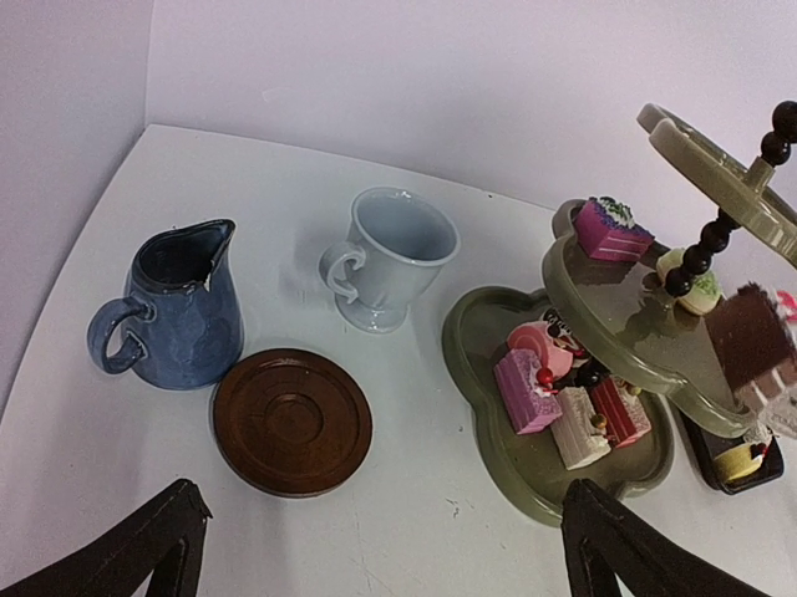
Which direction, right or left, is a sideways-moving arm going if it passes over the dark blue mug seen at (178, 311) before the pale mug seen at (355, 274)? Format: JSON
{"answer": "right"}
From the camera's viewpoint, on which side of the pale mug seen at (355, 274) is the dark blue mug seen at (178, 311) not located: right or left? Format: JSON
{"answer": "right"}
